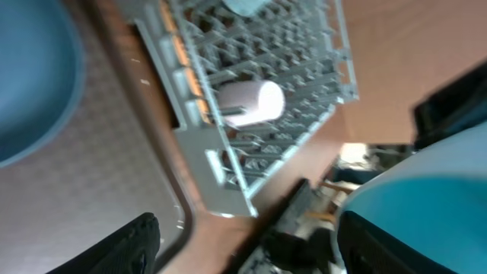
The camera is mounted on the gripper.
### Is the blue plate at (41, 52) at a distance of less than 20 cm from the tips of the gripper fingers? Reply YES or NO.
NO

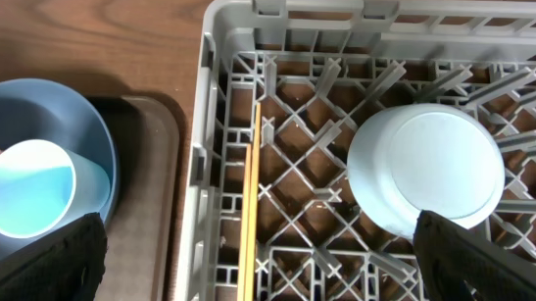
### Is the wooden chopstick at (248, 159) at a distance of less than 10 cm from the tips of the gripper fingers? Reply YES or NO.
NO

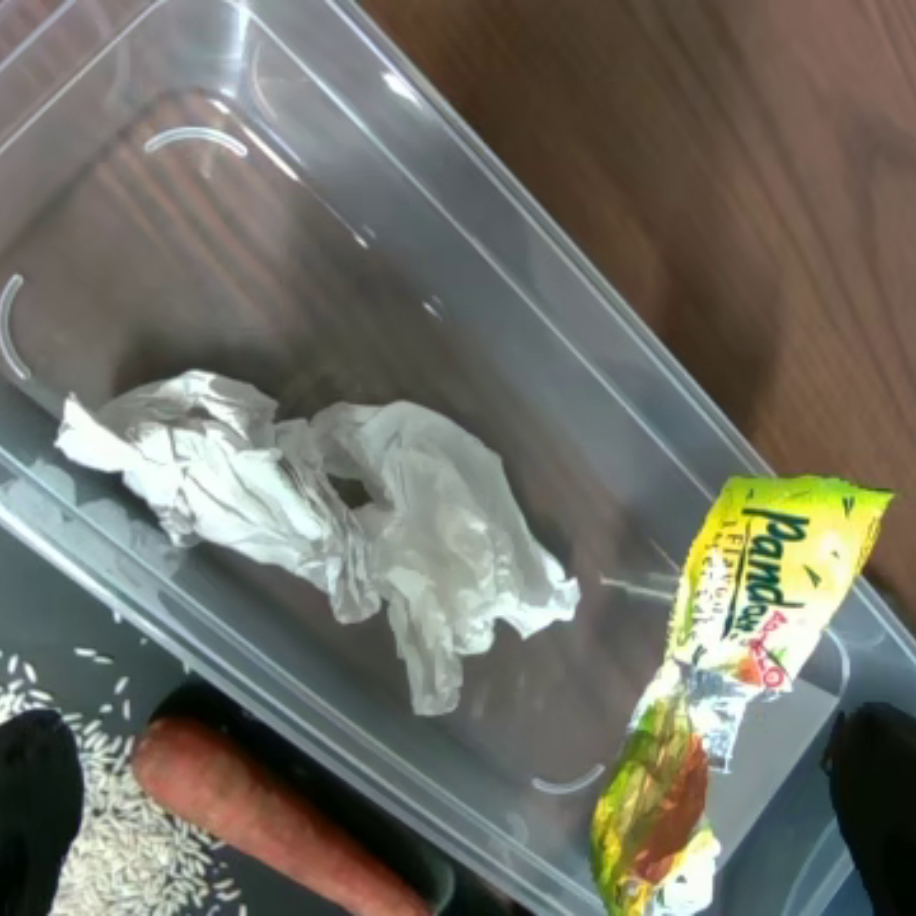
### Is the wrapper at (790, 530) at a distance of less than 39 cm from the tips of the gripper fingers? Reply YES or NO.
YES

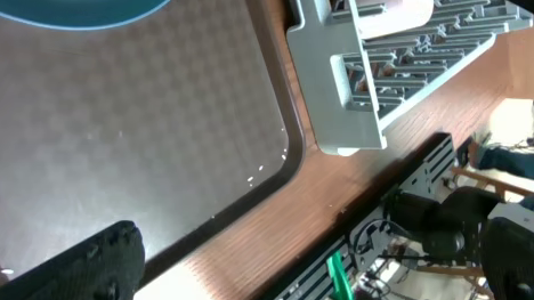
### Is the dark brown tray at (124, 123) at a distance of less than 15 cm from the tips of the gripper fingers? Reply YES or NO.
NO

